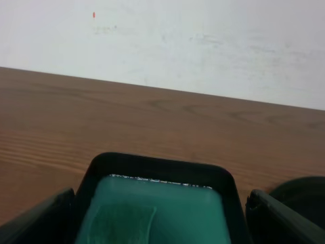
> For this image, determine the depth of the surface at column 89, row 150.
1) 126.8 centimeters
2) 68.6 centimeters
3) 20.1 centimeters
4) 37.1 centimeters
4
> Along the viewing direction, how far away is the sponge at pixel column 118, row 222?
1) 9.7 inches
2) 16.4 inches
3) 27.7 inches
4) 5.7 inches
1
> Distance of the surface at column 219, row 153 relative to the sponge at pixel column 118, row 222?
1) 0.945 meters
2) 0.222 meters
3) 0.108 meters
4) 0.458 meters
2
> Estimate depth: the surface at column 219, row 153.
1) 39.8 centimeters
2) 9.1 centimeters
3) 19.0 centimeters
1
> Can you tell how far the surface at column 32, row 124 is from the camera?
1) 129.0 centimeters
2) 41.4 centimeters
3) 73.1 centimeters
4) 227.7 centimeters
2
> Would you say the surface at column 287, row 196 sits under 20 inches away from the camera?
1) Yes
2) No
1
